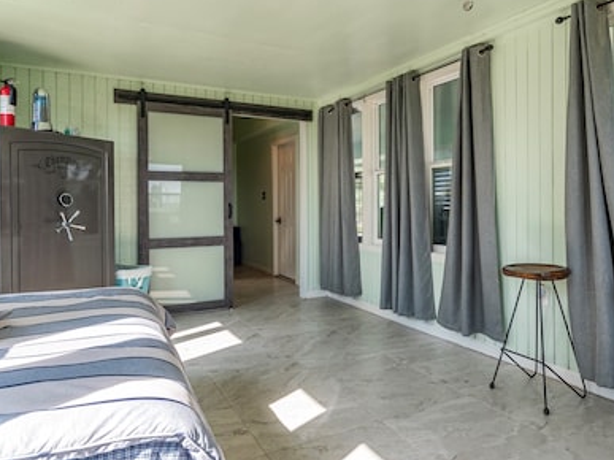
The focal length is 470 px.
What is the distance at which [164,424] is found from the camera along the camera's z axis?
4.05 ft

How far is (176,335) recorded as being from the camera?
449cm

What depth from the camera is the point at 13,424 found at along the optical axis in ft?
3.88

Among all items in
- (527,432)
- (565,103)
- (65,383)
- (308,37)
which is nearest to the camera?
(65,383)

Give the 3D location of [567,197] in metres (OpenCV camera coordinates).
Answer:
(1.57, -0.20, 2.63)

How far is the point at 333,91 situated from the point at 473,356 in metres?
3.39

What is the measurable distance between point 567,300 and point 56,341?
276 cm

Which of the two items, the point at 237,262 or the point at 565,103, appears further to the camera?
the point at 237,262

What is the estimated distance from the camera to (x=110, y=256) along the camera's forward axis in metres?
4.14

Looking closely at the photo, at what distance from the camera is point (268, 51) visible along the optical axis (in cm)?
402

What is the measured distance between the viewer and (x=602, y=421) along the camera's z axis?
239cm

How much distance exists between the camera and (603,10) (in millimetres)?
2451

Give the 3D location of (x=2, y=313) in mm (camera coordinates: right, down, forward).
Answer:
(-1266, 343, 2195)

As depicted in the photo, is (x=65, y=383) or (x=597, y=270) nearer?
(x=65, y=383)

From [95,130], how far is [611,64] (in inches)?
182

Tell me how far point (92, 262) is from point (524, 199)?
11.1 ft

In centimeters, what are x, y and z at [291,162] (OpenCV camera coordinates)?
(-20, -102, 704)

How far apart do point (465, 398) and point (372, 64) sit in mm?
3065

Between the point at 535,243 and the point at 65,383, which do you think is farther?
the point at 535,243

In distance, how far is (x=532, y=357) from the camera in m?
3.13

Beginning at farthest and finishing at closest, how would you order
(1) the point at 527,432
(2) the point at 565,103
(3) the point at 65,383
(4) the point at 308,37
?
(4) the point at 308,37
(2) the point at 565,103
(1) the point at 527,432
(3) the point at 65,383

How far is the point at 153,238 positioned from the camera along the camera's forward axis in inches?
208

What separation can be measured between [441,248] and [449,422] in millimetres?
1877
